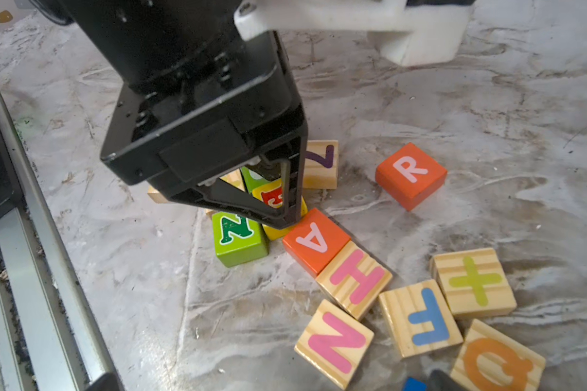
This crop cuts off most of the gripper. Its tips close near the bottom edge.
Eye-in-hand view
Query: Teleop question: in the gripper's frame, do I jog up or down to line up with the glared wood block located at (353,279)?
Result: down
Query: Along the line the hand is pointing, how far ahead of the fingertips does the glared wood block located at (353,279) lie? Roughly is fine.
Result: 78 mm
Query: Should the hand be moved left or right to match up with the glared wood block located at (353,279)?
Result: right
